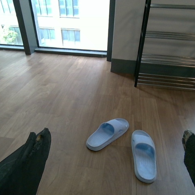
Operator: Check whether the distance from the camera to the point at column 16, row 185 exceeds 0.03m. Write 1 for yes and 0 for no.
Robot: 1
